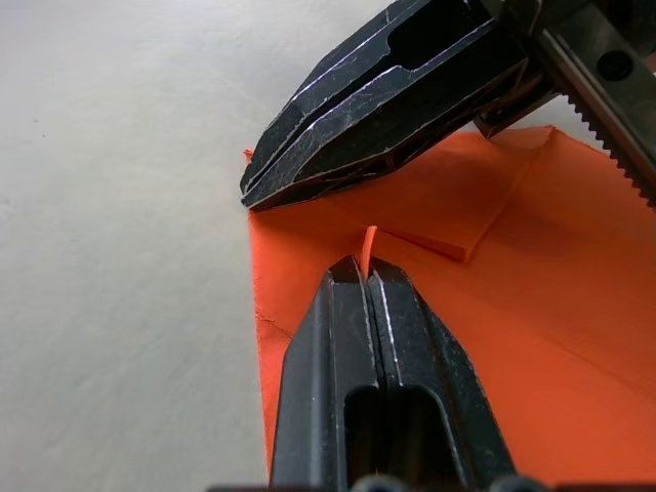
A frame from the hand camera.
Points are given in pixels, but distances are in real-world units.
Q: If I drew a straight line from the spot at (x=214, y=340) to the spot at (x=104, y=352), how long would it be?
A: 2.4cm
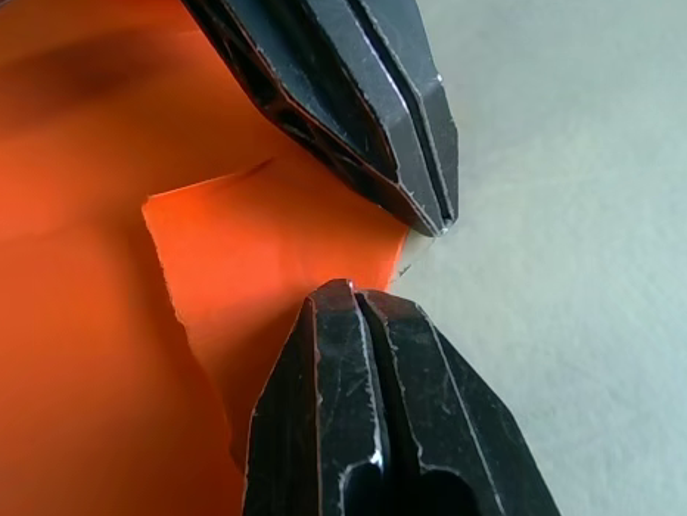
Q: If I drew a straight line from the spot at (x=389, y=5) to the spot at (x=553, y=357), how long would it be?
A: 6.8cm
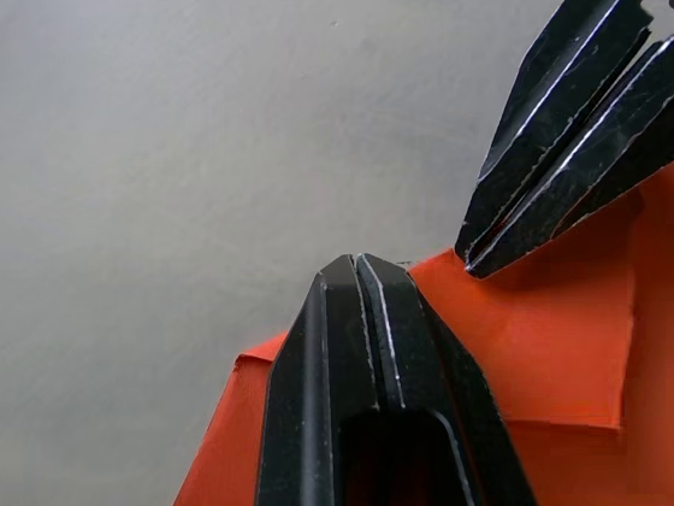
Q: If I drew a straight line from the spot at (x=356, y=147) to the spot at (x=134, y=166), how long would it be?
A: 6.1cm
